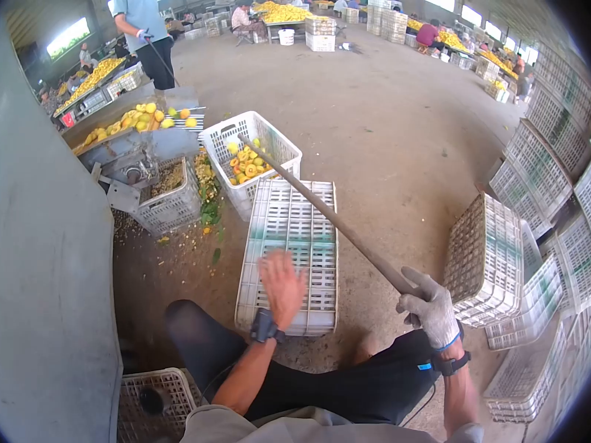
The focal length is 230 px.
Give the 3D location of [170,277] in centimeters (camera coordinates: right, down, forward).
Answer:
(-58.3, 26.5, 93.0)

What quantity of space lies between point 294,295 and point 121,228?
119.6cm

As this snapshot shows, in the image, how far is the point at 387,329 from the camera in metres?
0.796

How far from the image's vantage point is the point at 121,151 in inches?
26.02

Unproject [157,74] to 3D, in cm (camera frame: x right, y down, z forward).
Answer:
(-96.1, -107.1, 114.9)

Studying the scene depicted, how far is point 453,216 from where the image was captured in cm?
101.9

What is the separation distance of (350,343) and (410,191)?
828mm

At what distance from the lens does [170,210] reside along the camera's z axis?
37.93 inches

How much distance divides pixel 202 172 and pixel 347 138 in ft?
3.080

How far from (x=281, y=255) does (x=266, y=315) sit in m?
0.146

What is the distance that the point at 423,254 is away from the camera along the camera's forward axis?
944mm

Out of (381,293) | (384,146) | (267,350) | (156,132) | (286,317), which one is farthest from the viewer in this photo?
(384,146)

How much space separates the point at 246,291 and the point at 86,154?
849 millimetres

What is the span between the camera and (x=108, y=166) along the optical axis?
2.186 feet

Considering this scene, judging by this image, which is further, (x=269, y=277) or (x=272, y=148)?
(x=272, y=148)

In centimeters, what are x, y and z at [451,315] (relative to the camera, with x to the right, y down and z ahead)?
(26.6, 15.5, 29.3)

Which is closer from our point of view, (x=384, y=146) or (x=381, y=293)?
(x=381, y=293)

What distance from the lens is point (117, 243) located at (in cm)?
102.5

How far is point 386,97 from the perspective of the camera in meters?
1.802

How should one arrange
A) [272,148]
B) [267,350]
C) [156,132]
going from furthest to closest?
1. [272,148]
2. [156,132]
3. [267,350]

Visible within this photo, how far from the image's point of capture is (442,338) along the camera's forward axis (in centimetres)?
27.8

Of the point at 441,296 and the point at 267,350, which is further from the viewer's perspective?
the point at 267,350

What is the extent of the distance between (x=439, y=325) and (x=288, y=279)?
0.328 meters
